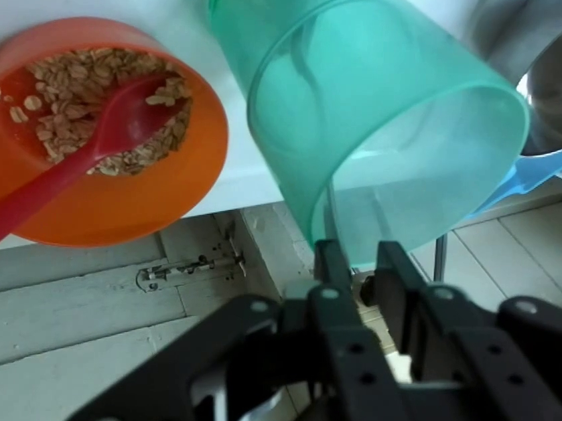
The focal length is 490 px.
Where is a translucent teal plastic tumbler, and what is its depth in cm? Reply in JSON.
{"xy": [372, 101], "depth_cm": 14.4}
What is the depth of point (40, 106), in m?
0.241
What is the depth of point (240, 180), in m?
0.339
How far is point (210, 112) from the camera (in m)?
0.244
